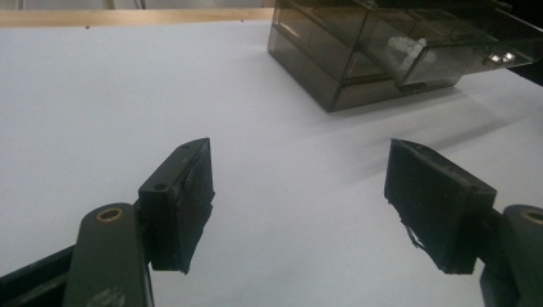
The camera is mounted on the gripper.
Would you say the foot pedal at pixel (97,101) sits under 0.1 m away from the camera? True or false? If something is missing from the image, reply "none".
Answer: none
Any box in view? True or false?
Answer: True
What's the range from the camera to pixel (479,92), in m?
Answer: 0.395 m
